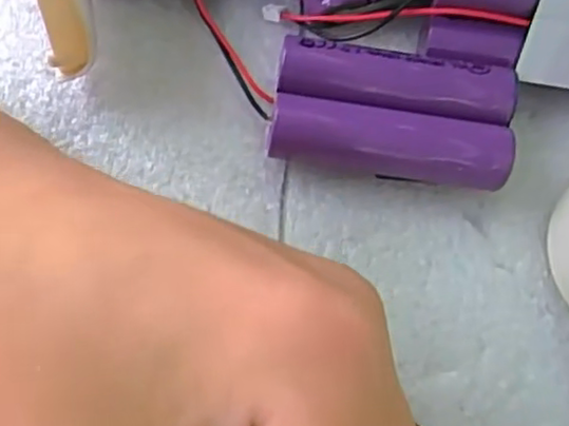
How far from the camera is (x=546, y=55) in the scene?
205 millimetres

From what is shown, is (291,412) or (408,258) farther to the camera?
(408,258)

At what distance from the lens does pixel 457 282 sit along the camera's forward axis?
198 millimetres

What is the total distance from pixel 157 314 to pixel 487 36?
0.140 meters

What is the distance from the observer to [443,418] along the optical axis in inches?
7.37

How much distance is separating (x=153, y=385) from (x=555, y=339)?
0.418ft

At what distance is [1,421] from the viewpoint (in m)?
0.111

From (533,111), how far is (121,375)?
0.157 meters

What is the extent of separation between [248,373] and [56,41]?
0.120m

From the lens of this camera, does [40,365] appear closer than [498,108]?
Yes

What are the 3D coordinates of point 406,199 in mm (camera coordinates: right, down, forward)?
(35, -4, 207)

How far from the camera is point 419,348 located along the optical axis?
0.193 metres

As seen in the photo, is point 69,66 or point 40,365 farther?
point 69,66

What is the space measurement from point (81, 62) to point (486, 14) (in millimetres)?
113

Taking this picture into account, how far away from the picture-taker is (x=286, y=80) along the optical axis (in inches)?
7.74

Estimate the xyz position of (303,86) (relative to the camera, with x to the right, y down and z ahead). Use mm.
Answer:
(5, -34, 196)

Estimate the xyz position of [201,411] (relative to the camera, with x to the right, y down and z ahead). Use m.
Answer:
(-0.013, 0.031, 0.110)

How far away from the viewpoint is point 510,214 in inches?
8.14

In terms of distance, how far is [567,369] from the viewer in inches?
7.62

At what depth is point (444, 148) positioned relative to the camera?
198mm

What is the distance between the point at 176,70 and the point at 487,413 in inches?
5.12
